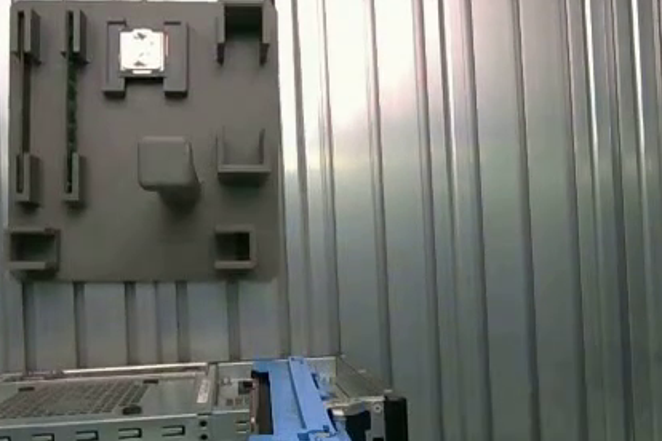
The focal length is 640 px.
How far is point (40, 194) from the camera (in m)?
0.476
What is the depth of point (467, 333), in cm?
50.6
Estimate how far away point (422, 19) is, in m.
0.508
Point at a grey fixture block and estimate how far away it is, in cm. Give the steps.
Pixel: (147, 101)
Edges: (144, 2), (144, 280)
Span in pixels = 280 - 2 = 278 px
Physical span ≈ 21.4 cm
Distance = focal length × physical span / span in pixels = 640 × 21.4 / 278 = 49.3 cm
